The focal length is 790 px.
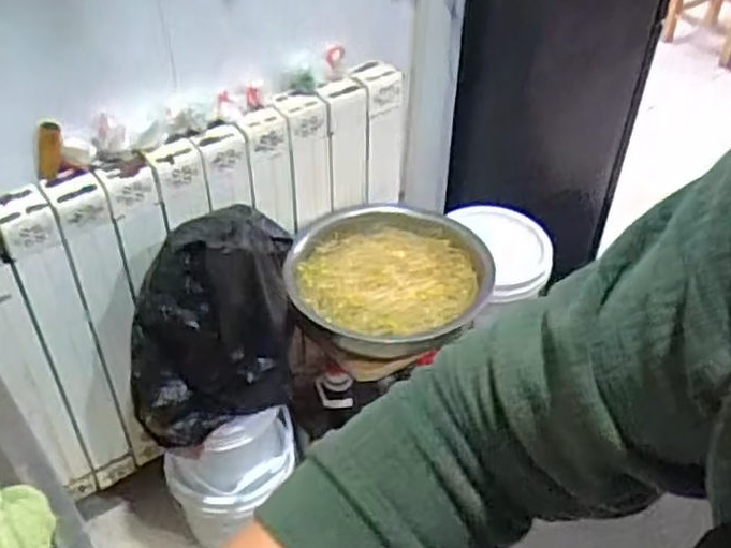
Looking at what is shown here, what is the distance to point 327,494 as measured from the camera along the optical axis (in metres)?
0.397

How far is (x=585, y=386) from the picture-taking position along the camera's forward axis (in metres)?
0.325

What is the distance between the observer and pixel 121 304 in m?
1.270

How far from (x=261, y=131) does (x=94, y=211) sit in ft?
0.984

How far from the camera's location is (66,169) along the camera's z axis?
3.743 ft

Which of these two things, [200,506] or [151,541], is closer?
[200,506]

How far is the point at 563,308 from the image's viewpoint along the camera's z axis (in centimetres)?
35.3

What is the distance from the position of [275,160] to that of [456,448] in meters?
1.006

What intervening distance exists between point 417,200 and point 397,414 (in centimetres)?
163.8

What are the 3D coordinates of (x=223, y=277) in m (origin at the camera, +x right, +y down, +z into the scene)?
(-0.201, 0.004, 1.117)

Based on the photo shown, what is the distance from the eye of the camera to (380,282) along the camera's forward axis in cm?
137.4

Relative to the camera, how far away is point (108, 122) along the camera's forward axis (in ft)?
3.776

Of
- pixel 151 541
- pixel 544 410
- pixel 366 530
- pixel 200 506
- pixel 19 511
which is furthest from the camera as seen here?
pixel 151 541

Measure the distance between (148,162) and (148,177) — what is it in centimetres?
3.0

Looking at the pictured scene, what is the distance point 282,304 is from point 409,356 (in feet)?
0.766

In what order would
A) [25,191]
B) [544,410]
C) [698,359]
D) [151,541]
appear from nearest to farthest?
[698,359] → [544,410] → [25,191] → [151,541]

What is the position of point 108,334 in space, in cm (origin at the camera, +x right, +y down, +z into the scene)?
(-42.5, 9.9, 128.8)

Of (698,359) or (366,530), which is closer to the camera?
(698,359)

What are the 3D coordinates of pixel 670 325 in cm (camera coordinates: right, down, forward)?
(11.3, 1.9, 30.2)

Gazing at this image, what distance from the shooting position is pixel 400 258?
1421 millimetres

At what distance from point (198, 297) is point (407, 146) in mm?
825

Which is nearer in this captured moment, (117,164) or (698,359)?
(698,359)

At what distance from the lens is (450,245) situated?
1.479m
